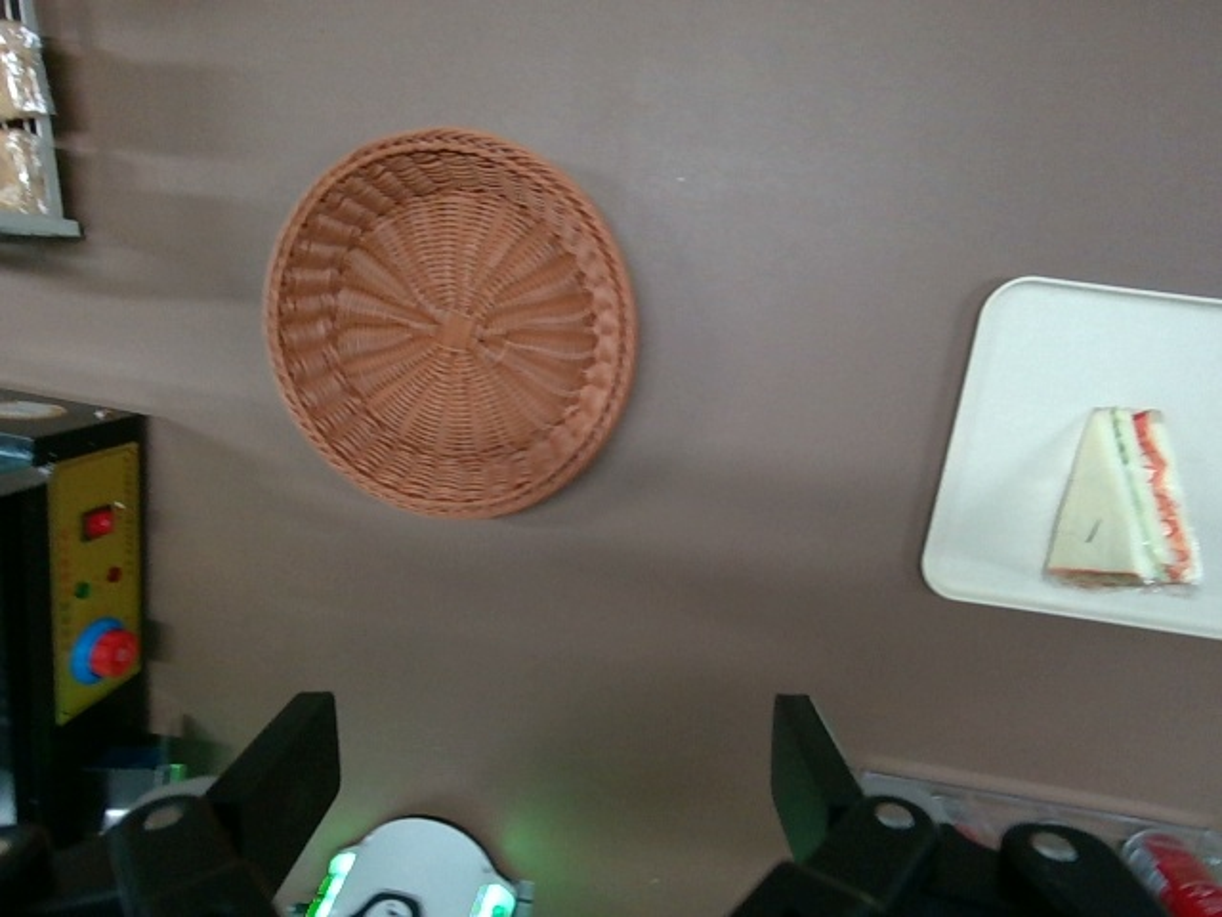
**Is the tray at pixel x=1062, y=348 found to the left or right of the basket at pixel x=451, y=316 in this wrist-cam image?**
Right

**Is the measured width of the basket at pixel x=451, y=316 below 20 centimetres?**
No

